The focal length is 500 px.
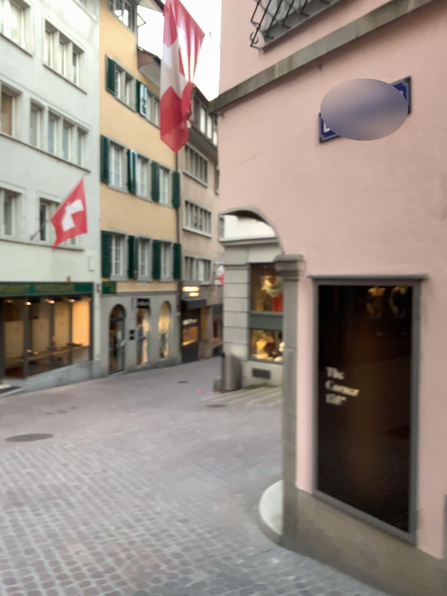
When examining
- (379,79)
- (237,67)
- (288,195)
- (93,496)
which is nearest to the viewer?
(379,79)

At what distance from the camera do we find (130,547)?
151 inches

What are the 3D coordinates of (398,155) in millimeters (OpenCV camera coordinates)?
(1035, -836, 2994)

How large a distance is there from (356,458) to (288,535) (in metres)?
1.03

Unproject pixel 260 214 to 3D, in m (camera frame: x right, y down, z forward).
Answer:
(0.30, -0.68, 4.14)

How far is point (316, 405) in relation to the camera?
3670 mm

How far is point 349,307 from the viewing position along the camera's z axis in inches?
132

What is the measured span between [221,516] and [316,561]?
107cm

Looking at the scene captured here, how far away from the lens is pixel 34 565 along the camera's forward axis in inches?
140

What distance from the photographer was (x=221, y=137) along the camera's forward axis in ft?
15.3

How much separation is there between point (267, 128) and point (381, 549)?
313 centimetres

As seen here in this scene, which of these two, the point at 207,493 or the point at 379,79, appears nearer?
the point at 379,79

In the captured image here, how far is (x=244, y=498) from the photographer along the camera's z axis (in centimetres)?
479

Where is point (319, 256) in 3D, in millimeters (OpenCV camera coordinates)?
(676, -287, 3590)

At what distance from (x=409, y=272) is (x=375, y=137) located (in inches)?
35.0

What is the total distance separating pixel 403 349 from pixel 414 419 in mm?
406

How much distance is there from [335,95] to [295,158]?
1.70ft

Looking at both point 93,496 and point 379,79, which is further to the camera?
point 93,496

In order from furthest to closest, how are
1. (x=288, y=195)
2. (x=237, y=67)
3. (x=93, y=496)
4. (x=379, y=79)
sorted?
(x=93, y=496), (x=237, y=67), (x=288, y=195), (x=379, y=79)

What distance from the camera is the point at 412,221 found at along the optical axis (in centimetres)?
292

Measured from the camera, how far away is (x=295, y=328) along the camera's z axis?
148 inches

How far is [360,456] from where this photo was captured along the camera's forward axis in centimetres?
328
